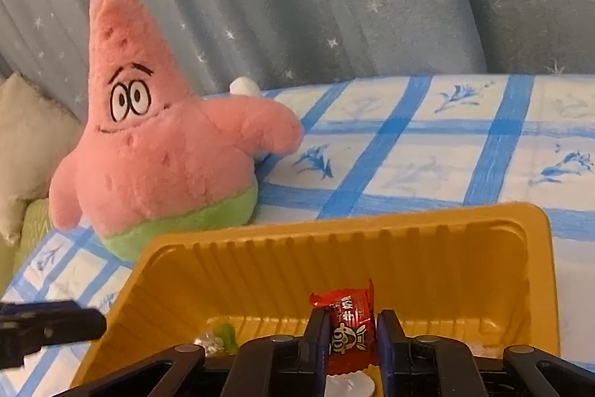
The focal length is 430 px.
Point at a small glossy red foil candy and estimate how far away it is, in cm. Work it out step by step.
Position in the image: (350, 308)
Opposite edges: (340, 289), (358, 369)
Apparent size = √((358 - 340)² + (369 - 289)²) = 82 px
Real size ≈ 2.8 cm
Depth = focal length · real size / apparent size = 430 · 2.8 / 82 = 14.7 cm
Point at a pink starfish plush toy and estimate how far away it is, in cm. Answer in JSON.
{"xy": [161, 158], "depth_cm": 29.9}
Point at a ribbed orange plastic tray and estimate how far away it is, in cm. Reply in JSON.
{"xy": [468, 274], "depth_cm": 22.6}
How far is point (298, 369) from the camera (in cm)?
8.8
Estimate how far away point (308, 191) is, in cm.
39.5
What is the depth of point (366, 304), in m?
0.141
